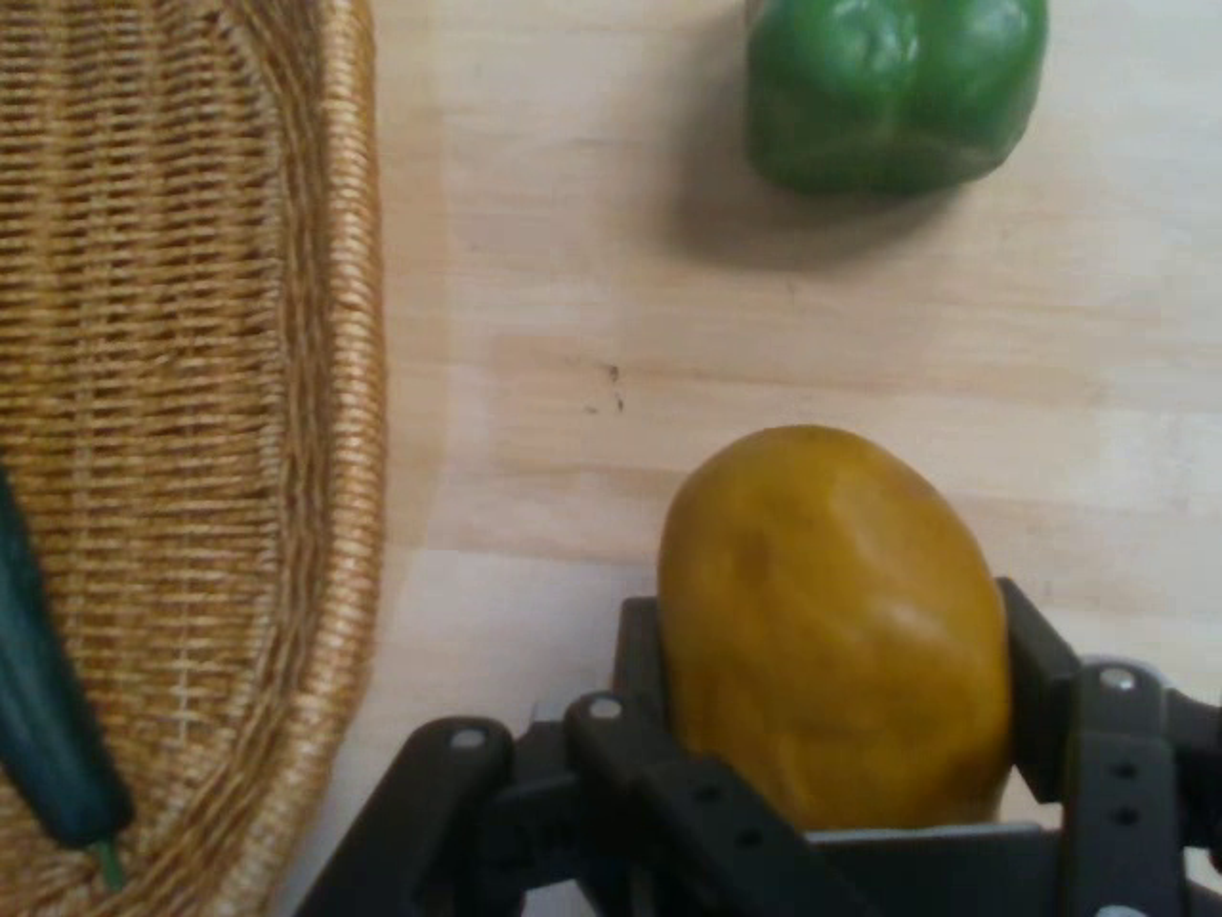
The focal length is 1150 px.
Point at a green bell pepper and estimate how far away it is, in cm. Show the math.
Pixel: (896, 86)
Endpoints: (747, 98), (1035, 98)
Size in pixels = 1035 - 747 = 288 px
Real size ≈ 6.2 cm
Distance = focal length · real size / size in pixels = 1150 · 6.2 / 288 = 24.8 cm
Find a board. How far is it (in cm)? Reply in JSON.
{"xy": [575, 344], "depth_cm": 29.0}
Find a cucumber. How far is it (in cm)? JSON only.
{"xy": [42, 709], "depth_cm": 26.0}
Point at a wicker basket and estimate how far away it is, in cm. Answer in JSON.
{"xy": [182, 440], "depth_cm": 29.0}
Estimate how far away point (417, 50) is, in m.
0.316
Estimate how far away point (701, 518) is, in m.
0.172
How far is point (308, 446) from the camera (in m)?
0.282
